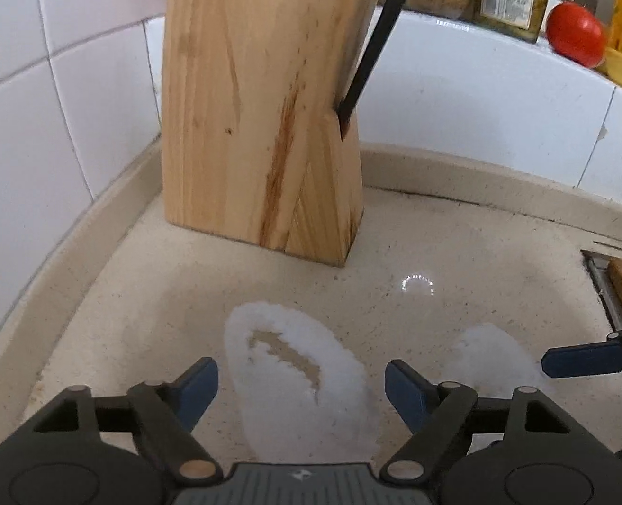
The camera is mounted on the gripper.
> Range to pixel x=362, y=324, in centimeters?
about 22.2 cm
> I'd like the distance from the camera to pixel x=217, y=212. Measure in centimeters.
about 25.8 cm
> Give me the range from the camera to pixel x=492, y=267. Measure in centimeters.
about 26.4 cm
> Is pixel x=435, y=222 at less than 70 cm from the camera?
yep
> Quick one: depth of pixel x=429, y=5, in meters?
about 0.246 m
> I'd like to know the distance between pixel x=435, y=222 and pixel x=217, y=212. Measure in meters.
about 0.187 m
